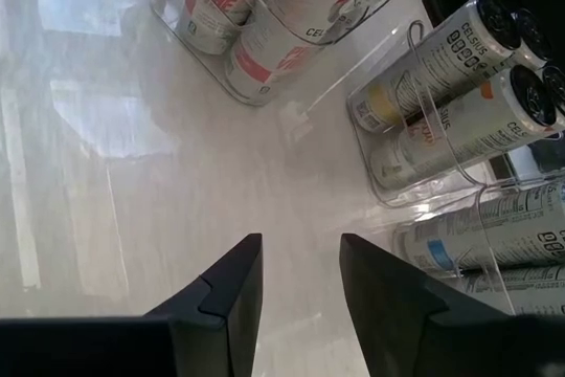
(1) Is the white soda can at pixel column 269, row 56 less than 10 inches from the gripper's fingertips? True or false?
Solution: true
